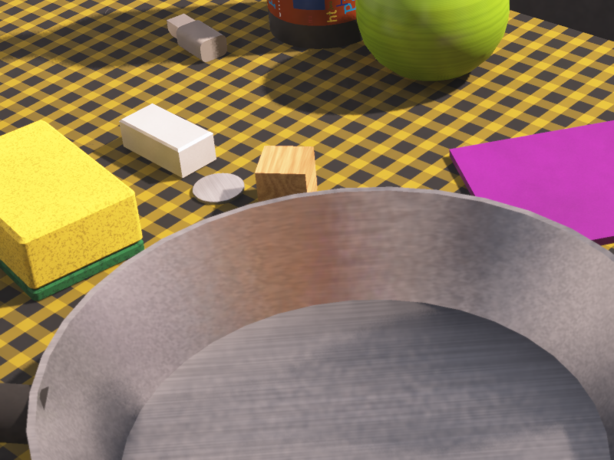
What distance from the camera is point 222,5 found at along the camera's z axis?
2.853ft

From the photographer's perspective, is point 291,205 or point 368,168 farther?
point 368,168

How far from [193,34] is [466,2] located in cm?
17.2

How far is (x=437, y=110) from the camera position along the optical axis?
2.444 feet

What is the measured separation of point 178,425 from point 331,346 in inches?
2.95

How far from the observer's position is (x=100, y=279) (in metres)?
0.645

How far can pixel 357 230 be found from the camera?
608mm

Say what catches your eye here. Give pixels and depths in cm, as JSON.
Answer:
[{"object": "coin", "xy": [218, 188], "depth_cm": 69.6}, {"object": "plug", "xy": [197, 37], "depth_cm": 80.7}]

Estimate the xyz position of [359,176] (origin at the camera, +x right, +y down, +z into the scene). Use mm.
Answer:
(26, -27, 698)

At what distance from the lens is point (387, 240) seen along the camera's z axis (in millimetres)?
607

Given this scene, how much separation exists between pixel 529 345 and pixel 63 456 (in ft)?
0.644

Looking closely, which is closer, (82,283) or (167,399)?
(167,399)

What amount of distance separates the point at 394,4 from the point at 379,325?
0.205 m

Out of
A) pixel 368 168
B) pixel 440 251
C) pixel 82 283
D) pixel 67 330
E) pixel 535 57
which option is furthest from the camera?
pixel 535 57

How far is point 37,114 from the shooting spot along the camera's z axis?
30.54 inches

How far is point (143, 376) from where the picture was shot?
1.867 ft

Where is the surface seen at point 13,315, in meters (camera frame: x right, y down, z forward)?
(-0.131, 0.038, 0.628)

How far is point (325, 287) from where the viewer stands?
24.01 inches
